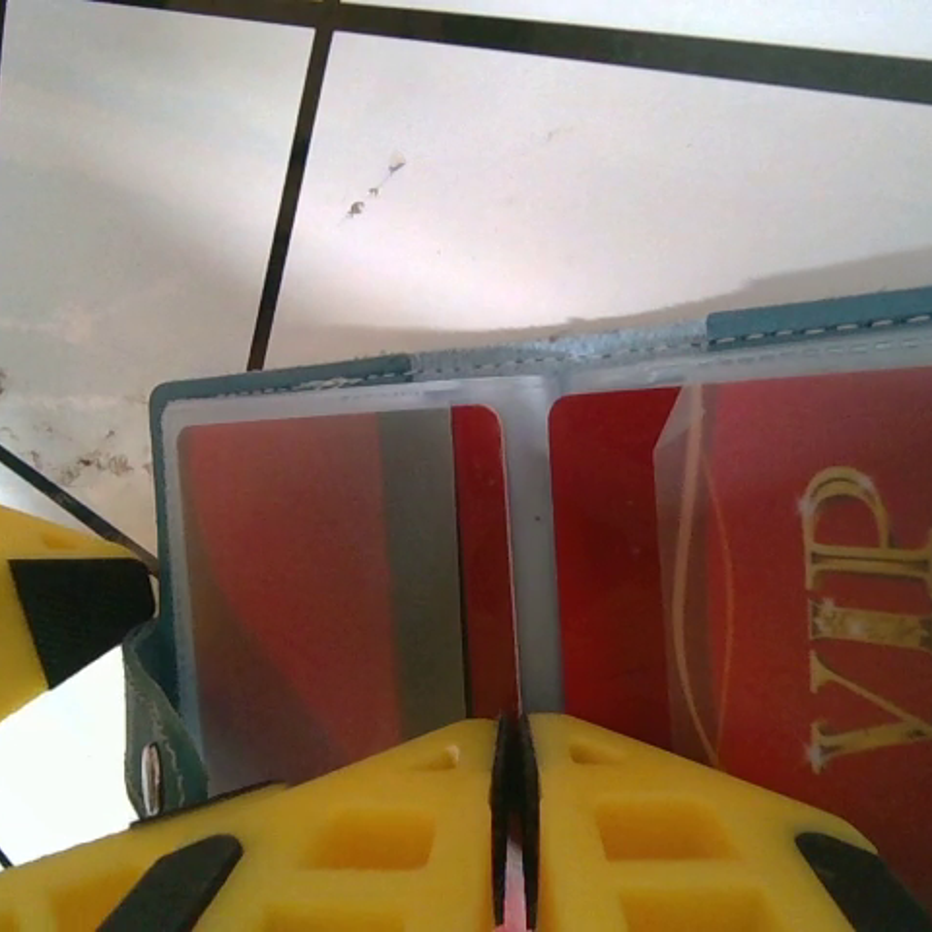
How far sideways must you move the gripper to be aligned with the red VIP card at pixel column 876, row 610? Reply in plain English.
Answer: 0.032 metres to the right.
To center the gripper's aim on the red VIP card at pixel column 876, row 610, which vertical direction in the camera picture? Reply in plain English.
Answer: Move the hand up.
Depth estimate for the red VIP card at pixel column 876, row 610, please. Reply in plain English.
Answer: Somewhere near 0.068 metres.
